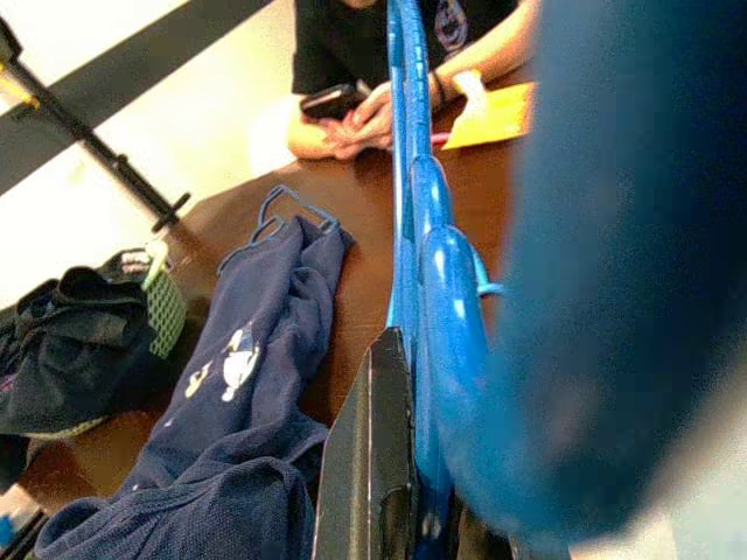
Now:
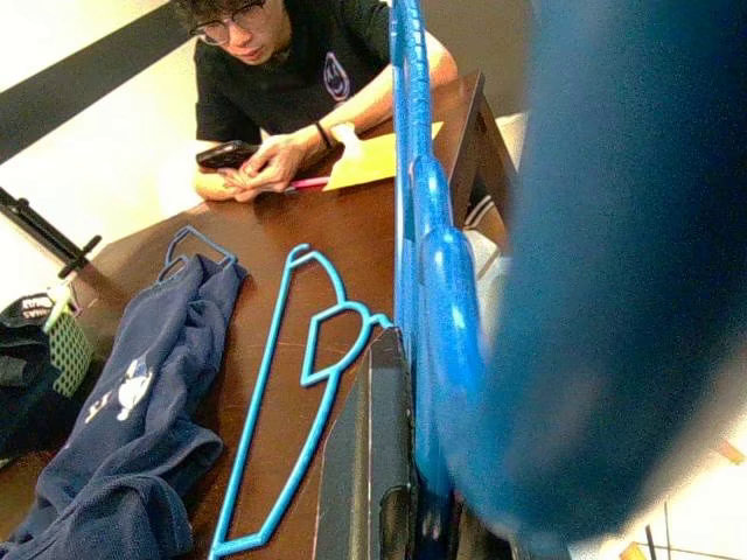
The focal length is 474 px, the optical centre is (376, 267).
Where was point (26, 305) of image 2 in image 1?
[125, 259]
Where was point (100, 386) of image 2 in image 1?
[199, 354]
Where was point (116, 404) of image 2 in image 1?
[221, 381]
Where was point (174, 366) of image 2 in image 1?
[283, 344]
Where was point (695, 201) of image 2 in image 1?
on the gripper
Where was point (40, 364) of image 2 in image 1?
[139, 323]
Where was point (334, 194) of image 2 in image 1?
[454, 153]
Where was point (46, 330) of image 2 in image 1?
[144, 288]
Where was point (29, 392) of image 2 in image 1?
[129, 352]
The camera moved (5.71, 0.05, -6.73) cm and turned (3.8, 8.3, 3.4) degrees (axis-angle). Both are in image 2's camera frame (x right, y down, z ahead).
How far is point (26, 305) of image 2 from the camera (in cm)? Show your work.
In image 1: (125, 259)
Lens distortion: small
Without the rotation = (125, 259) rotated by (-3.8, -8.3, -3.4) degrees = (29, 310)
Disparity in y = 310 - 305 = 5 px, too small to triangulate
Estimated depth ≈ 64.9 cm
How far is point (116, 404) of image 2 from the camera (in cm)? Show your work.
In image 1: (221, 381)
Lens distortion: small
Without the rotation = (221, 381) rotated by (-3.8, -8.3, -3.4) degrees = (145, 435)
Disparity in y = 435 - 404 = 31 px
Pixels from centre = 435 - 267 = 168 px
Depth = (focal length · move down - pixels from centre · move ahead) / disparity = (474 · 0.05 - 168 · (-6.73)) / 31 = (23.7 - (-1130.64)) / 31 = 1154.34 / 31 = 37.2 cm
